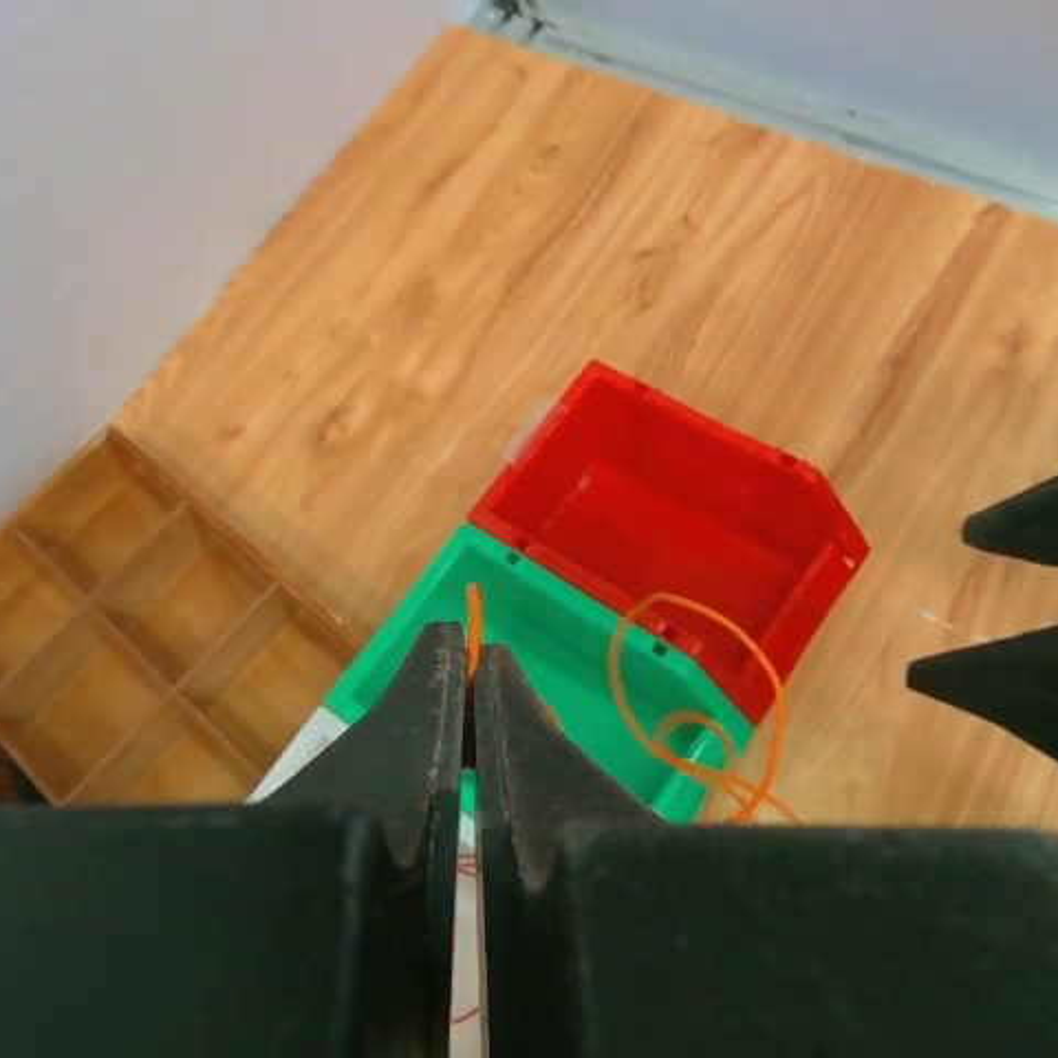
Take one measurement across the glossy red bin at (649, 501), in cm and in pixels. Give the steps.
Actual size ≈ 18.4 cm
Edges: (524, 446), (835, 597)
Apparent size = √((835 − 524)² + (597 − 446)²) = 346 px
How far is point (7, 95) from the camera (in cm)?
50.3
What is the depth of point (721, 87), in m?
0.737
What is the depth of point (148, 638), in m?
0.590
